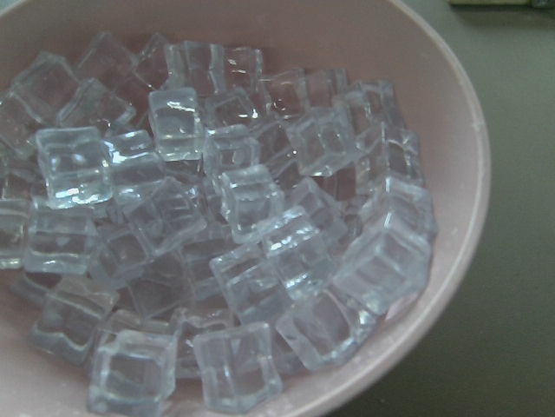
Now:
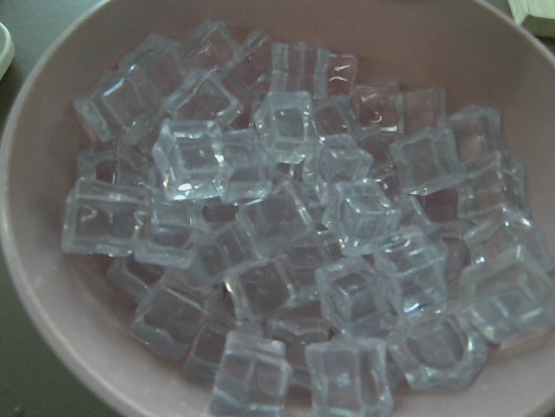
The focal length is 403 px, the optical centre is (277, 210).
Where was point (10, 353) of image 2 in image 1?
out of view
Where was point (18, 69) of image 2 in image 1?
out of view
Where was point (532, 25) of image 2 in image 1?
out of view
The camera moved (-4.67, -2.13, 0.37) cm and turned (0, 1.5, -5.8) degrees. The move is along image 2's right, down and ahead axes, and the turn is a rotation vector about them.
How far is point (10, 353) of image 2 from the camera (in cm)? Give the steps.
Match in image 1: out of view, so can't triangulate
Estimated depth ≈ 18.5 cm
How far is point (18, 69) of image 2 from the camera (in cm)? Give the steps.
Match in image 1: out of view, so can't triangulate
Estimated depth ≈ 26.4 cm
